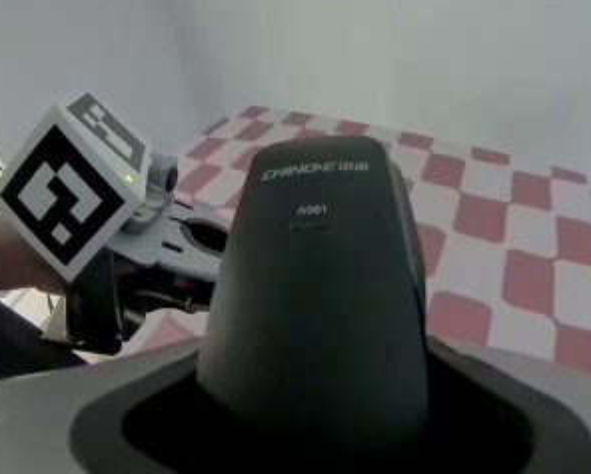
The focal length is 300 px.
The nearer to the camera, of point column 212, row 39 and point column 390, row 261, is point column 390, row 261.
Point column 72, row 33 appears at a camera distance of 94.1 centimeters.
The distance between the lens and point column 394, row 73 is 94.3 centimeters.
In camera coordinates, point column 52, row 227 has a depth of 12.6 centimeters.
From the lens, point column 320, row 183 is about 10.1 centimeters away.
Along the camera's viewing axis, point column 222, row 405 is 7.5 centimeters out.
